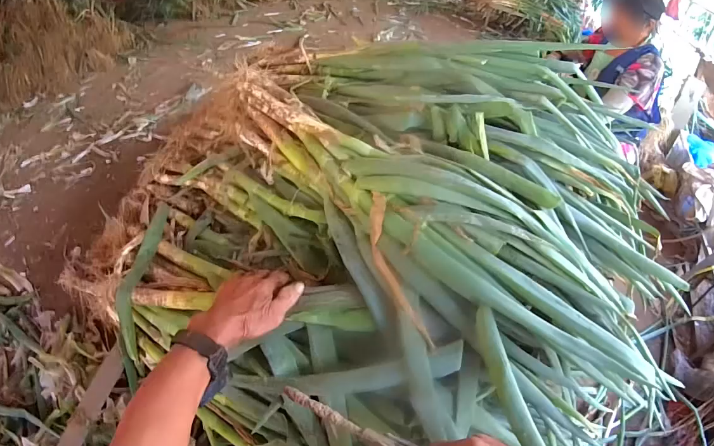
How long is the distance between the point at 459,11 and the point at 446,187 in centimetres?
410.2

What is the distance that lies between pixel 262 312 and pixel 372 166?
24.6cm

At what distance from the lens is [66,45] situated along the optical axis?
1901 mm

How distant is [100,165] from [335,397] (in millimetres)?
1526

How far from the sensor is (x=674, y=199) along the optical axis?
4.573 feet

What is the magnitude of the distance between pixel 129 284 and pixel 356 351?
1.299 ft

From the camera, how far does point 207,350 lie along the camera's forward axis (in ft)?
1.24

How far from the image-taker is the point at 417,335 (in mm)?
449

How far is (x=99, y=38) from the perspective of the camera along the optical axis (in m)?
2.01

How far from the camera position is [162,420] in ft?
0.95

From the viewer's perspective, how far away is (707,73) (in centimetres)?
191.5

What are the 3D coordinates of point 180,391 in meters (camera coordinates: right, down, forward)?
(-0.175, 0.160, 0.324)

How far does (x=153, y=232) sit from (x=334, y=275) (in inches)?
13.73

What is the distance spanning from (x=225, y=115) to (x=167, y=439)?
61.5 centimetres

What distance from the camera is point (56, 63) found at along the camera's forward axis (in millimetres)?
1887

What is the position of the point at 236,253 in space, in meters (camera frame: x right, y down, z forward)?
(-0.207, 0.052, 0.646)

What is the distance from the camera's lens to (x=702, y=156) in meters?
1.41

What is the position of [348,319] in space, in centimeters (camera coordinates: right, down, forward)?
(-1.2, 12.4, 49.3)

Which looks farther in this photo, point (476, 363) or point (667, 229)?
point (667, 229)

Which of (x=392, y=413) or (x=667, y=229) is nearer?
(x=392, y=413)
